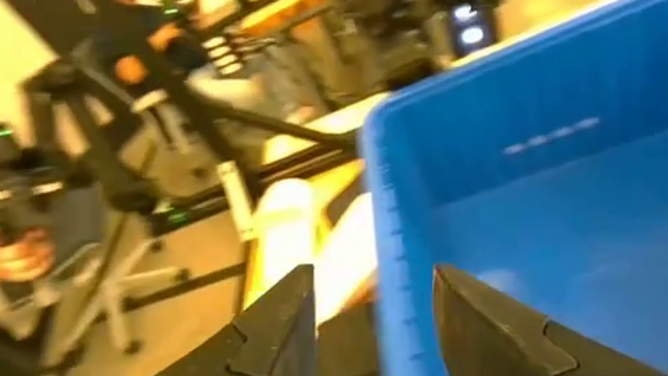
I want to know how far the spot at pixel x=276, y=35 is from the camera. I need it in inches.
71 in.
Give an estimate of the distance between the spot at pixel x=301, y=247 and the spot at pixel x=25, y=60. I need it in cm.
334 cm.
